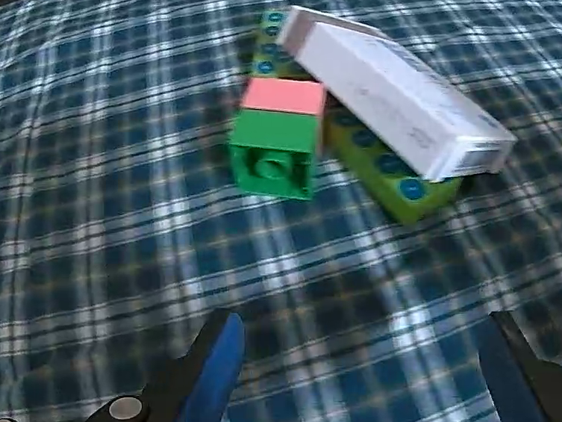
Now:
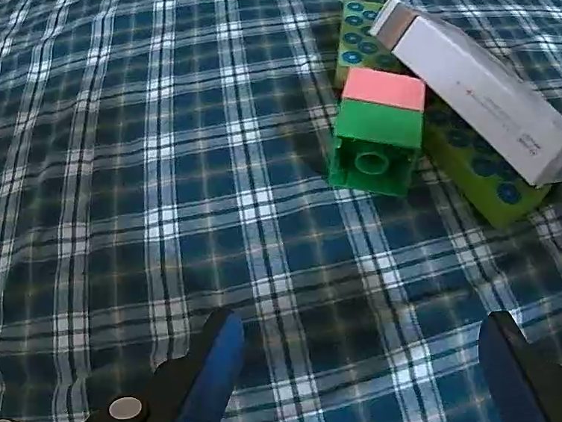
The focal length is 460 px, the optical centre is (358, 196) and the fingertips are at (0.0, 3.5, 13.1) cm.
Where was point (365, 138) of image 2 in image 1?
[261, 146]
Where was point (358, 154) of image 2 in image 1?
[259, 161]
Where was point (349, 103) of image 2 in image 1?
[248, 112]
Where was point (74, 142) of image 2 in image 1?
[17, 167]
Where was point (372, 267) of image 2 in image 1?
[275, 269]
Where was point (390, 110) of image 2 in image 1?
[287, 117]
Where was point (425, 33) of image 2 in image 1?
[324, 38]
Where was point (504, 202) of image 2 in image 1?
[407, 198]
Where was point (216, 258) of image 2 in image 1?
[132, 266]
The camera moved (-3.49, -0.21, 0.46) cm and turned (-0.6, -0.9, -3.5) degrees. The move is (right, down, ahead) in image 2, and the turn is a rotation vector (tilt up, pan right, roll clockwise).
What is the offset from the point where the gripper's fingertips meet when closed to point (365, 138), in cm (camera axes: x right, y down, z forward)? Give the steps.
Match in image 1: (261, 146)
Lens distortion: small
With the camera's turn undone = (261, 146) rotated by (0.6, 0.9, 3.5) degrees = (272, 136)
Parallax in x = 272 − 365 = -93 px
Pixels from centre = 272 − 358 = -86 px
Depth = (focal length × move right − pixels from centre × move ahead) / parallax = (460 × (-3.49) − (-86) × 0.46) / (-93) = (-1605.4 − (-39.56)) / (-93) = -1565.84 / (-93) = 16.8 cm
Right of the camera = (x − centre x) × depth / focal length = (365 − 358) × 16.8 / 460 = 0.3 cm
Down from the camera = (y − centre y) × depth / focal length = (138 − 196) × 16.8 / 460 = -2.1 cm
From the fingertips = (right, down, depth) − fingertips = (0.3, -2.1, 16.8) − (0.0, 3.5, 13.1) = (0.3, -5.6, 3.7) cm
Would the fingertips close on that exact spot? no
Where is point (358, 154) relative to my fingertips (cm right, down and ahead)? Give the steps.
Match in image 1: (259, 161)
Lens distortion: small
With the camera's turn undone = (259, 161) rotated by (0.6, 0.9, 3.5) degrees = (269, 151)
Parallax in x = 269 − 358 = -89 px
Pixels from centre = 269 − 358 = -89 px
Depth = (focal length × move right − pixels from centre × move ahead) / parallax = (460 × (-3.49) − (-89) × 0.46) / (-89) = (-1605.4 − (-40.94)) / (-89) = -1564.46 / (-89) = 17.6 cm
Right of the camera = (x − centre x) × depth / focal length = (358 − 358) × 17.6 / 460 = 0.0 cm
Down from the camera = (y − centre y) × depth / focal length = (154 − 196) × 17.6 / 460 = -1.6 cm
From the fingertips = (right, down, depth) − fingertips = (0.0, -1.6, 17.6) − (0.0, 3.5, 13.1) = (0.0, -5.1, 4.5) cm
Would the fingertips close on that exact spot? no
